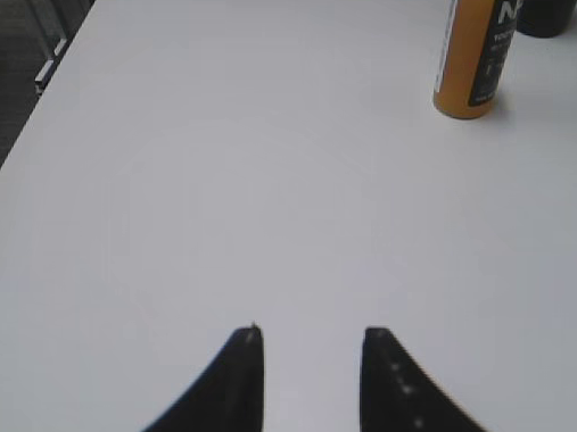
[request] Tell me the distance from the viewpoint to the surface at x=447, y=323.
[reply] 33.9 cm.
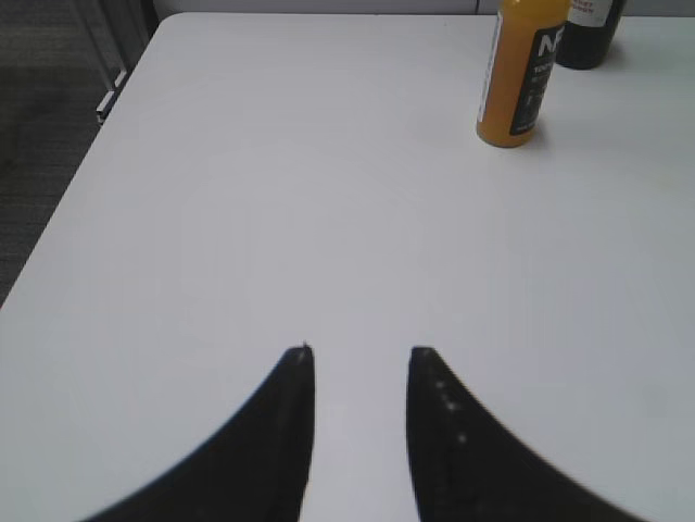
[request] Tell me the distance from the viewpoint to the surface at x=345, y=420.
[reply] 31.5 cm.
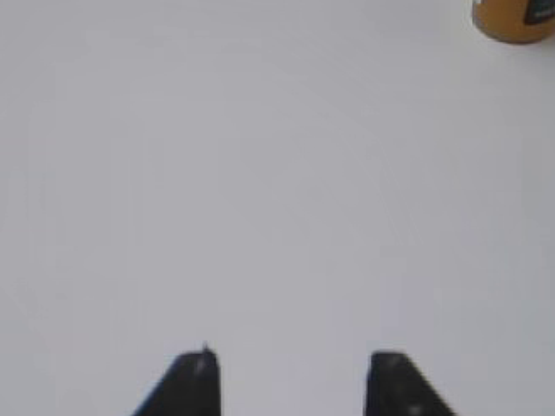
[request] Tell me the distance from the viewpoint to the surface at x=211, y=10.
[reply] 49.1 cm.
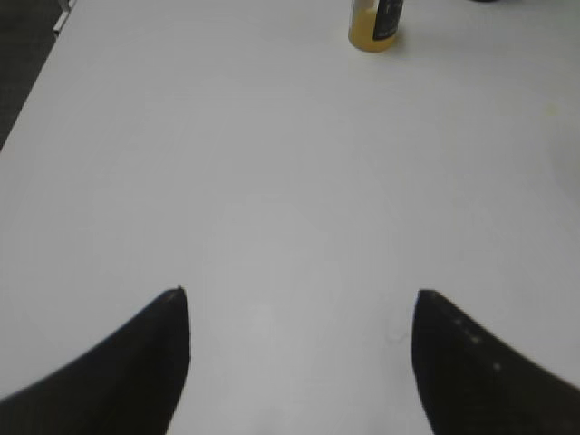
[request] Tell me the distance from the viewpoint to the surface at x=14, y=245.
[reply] 34.7 cm.
